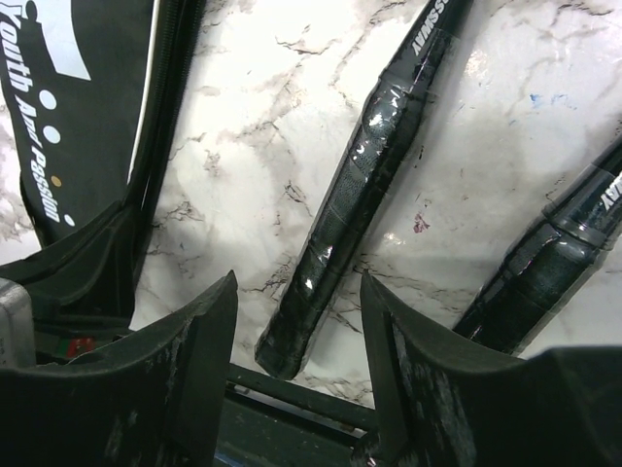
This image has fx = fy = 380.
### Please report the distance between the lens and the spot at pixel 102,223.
236 millimeters.

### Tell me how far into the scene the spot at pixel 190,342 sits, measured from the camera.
93 millimeters.

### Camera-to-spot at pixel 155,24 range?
194 millimeters.

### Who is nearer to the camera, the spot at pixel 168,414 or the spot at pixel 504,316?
The spot at pixel 168,414.

